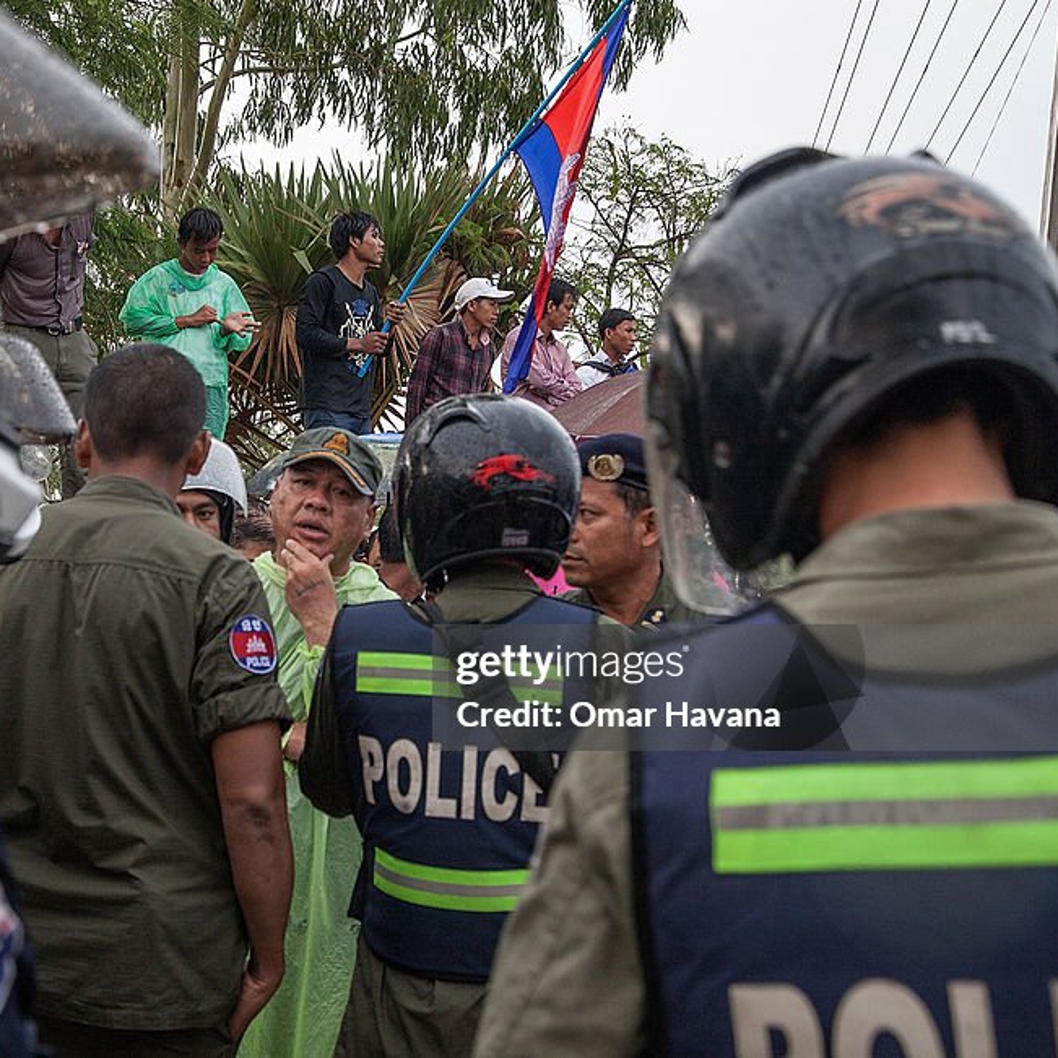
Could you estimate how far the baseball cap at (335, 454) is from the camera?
4.94 metres
